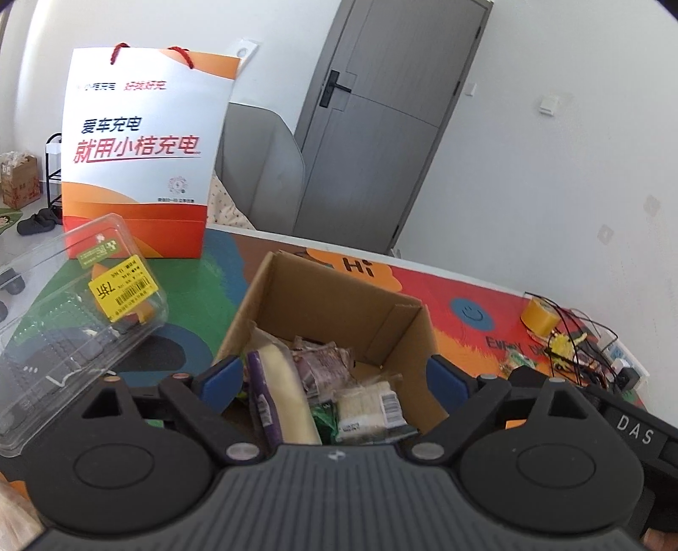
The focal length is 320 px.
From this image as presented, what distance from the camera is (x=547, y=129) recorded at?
96.2 centimetres

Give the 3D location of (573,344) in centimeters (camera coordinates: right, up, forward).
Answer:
(45.0, -11.4, 46.5)

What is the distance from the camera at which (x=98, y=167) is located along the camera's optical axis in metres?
0.265

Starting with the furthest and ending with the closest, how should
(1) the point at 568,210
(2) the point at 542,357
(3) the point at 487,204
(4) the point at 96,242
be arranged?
1. (3) the point at 487,204
2. (1) the point at 568,210
3. (2) the point at 542,357
4. (4) the point at 96,242

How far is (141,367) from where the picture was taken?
0.245m

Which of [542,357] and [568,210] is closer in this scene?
[542,357]

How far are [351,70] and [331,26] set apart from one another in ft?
0.999

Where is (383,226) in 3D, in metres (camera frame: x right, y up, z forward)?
(0.327, 0.397, 2.140)

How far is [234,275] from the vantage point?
0.402 m

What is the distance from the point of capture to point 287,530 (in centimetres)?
3.9

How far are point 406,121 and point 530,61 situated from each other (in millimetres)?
871

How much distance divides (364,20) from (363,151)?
2.755ft

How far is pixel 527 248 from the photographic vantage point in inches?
41.67

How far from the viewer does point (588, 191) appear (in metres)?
0.782

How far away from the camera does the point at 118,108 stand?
0.239m

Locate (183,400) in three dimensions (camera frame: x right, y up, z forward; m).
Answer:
(-0.043, -0.033, 0.078)

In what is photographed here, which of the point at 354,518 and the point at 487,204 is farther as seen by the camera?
the point at 487,204

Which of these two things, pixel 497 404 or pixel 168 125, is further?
pixel 168 125

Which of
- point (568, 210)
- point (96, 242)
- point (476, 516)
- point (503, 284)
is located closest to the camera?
point (476, 516)

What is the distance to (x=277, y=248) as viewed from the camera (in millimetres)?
496

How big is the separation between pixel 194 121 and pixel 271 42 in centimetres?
156.8

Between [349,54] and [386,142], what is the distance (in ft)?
1.964

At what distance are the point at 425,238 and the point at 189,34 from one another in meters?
1.872
